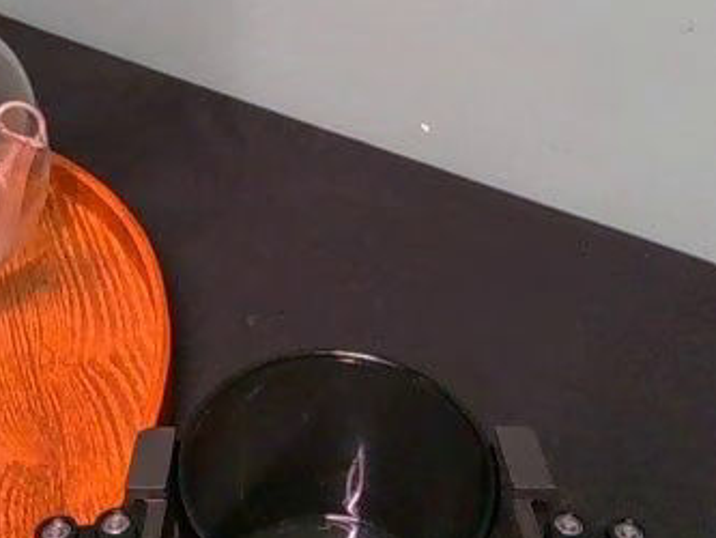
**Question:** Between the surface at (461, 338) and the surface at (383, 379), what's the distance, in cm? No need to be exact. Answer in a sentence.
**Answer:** The distance separating the surface at (461, 338) and the surface at (383, 379) is roughly 11 centimetres.

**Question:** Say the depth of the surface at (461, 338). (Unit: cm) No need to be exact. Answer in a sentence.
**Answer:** The depth of the surface at (461, 338) is 30 centimetres.

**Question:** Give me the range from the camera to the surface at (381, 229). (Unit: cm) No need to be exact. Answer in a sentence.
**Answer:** Seen from the camera, the surface at (381, 229) lies at a depth of 36 centimetres.

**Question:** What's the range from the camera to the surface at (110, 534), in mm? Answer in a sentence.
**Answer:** Measured from the camera, the surface at (110, 534) is 152 millimetres away.

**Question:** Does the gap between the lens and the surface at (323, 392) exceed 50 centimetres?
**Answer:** nope

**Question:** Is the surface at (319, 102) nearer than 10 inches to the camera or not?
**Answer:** nope

